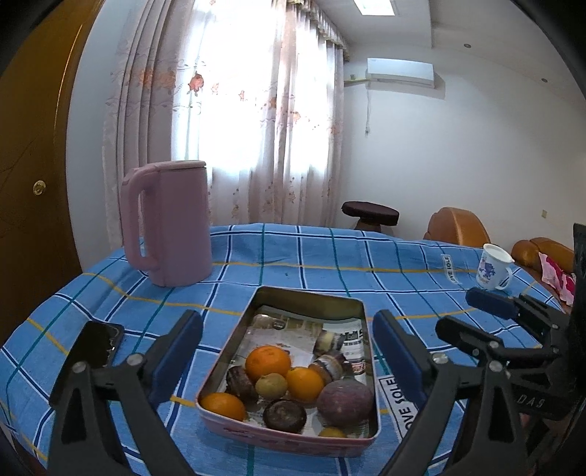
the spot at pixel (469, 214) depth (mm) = 1246
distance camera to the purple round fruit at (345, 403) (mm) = 144
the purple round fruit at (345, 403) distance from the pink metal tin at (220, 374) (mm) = 122
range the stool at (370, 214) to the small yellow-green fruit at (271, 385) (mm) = 2081
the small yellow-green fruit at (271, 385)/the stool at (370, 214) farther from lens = stool
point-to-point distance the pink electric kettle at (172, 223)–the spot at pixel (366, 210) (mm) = 1996
